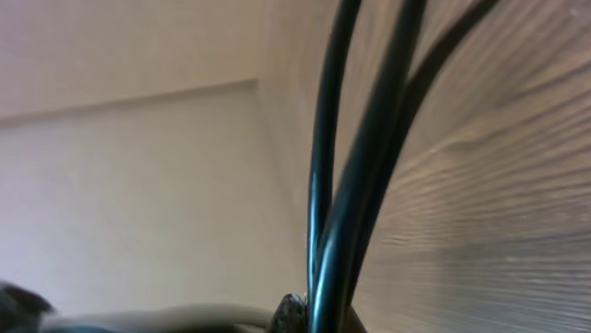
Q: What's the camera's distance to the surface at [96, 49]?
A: 69.6cm.
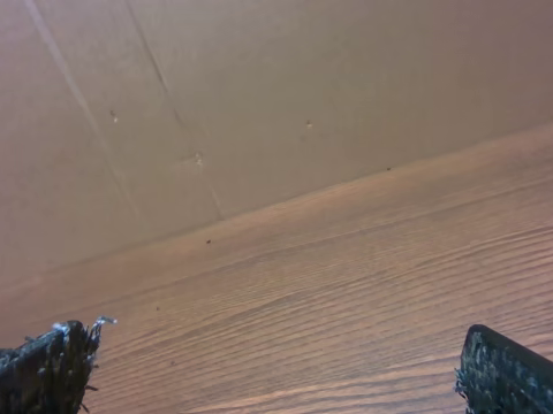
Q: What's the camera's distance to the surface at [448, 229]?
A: 41.4cm.
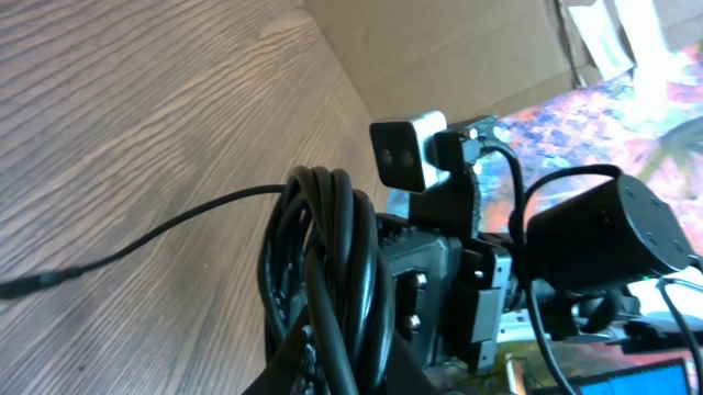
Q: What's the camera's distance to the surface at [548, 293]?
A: 22.4cm.
